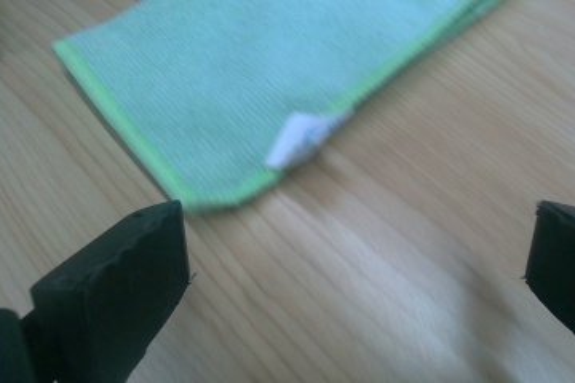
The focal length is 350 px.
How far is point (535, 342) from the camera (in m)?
0.102
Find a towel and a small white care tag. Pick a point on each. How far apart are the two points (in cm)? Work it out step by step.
Towel: pixel (222, 82), depth ≈ 14.7 cm
Small white care tag: pixel (307, 130), depth ≈ 12.8 cm
Offset in the image plane ≈ 4.4 cm
Depth offset = 14.7 - 12.8 = 1.9 cm
Total distance = √(offset in the image plane² + depth offset²) = √(4.4² + 1.9²) = 4.8 cm
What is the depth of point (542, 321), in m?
0.105
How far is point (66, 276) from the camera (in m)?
0.054
